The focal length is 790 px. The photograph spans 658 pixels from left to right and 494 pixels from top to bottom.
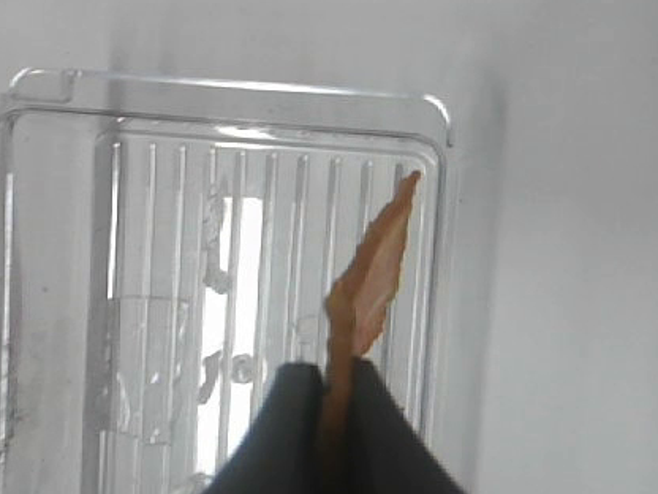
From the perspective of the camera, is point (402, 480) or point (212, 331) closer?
point (402, 480)

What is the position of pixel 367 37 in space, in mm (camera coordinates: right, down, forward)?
(13, -71, 265)

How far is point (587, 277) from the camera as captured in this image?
263 millimetres

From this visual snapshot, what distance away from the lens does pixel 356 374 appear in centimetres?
11.3

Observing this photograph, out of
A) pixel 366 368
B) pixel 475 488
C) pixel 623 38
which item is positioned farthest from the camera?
pixel 475 488

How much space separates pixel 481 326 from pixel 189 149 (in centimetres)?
12.0

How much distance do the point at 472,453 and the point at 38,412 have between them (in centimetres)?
16.2

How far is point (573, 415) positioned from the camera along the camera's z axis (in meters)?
0.269

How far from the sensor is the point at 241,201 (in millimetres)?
280

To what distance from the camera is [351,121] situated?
26.8 cm

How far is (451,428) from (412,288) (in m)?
0.050

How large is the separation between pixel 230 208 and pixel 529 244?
0.104 m

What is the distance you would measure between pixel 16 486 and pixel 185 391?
80mm

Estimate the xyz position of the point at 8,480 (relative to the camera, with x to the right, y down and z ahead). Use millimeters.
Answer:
(-123, 90, 310)

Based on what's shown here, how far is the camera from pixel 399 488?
84mm

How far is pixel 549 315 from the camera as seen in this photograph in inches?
10.49

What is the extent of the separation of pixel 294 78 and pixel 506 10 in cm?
7.4

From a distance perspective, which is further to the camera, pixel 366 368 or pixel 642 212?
pixel 642 212

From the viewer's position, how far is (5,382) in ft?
1.000

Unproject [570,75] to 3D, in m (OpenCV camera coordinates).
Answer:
(0.078, -0.056, 0.255)

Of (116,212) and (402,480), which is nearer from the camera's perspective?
(402,480)

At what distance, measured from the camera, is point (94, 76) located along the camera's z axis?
0.283 meters

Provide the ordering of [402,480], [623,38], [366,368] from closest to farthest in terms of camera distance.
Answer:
[402,480], [366,368], [623,38]
